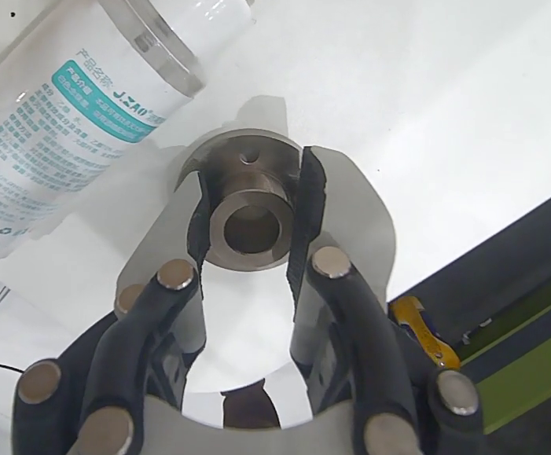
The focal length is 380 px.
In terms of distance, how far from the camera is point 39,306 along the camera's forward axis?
0.532 ft

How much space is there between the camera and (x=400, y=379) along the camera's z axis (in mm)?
69

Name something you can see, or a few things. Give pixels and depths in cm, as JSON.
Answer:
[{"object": "spray bottle", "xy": [85, 112], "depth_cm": 8.9}, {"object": "small metal sleeve", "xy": [248, 229], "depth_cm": 12.5}]

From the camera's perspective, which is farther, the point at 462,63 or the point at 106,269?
the point at 106,269

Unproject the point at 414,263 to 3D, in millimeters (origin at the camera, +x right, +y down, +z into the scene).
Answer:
(59, 16, 168)

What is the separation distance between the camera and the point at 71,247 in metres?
0.15

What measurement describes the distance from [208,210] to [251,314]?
2.96 inches

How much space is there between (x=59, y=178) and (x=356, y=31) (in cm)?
10.2

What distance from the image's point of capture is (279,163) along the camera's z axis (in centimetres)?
12.4

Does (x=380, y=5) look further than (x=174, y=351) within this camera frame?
Yes

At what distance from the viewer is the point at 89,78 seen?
0.09m

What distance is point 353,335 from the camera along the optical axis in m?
0.08

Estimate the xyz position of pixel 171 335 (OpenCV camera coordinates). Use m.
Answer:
(-0.023, 0.023, 0.083)

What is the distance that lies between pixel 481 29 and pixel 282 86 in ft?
0.23

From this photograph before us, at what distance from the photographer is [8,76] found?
0.296ft

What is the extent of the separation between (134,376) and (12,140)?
2.71 inches

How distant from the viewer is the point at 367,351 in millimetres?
73

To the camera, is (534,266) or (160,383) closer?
(160,383)
